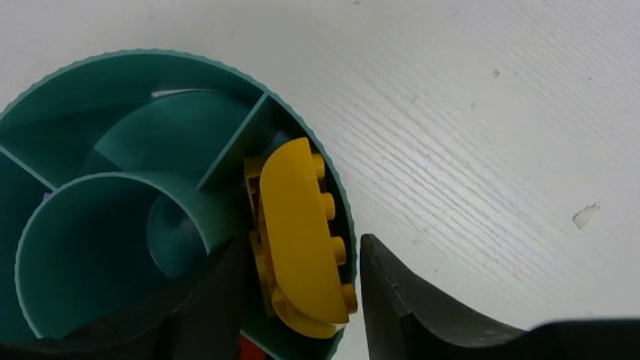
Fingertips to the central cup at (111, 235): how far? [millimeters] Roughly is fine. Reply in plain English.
I estimate 90mm.
